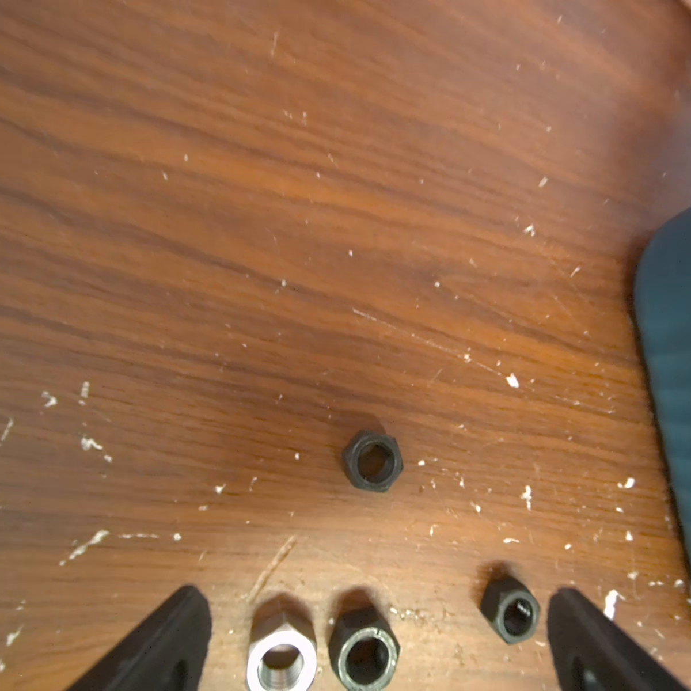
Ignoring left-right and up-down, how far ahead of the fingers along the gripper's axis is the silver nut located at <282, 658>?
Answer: About 0.021 meters, forward only.
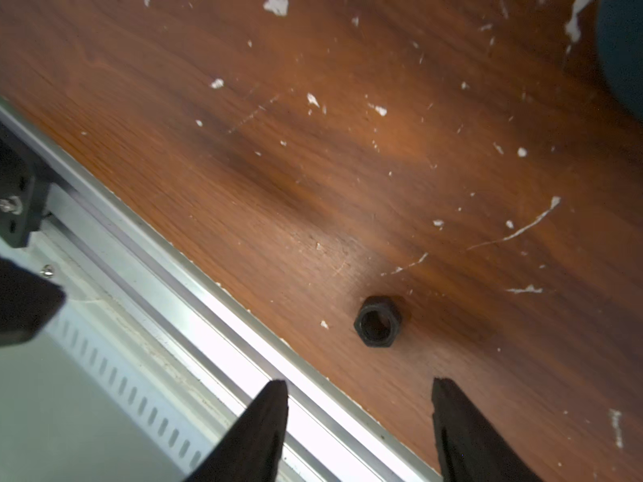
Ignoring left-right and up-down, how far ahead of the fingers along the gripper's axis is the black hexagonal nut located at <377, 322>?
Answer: About 0.046 meters, forward only.
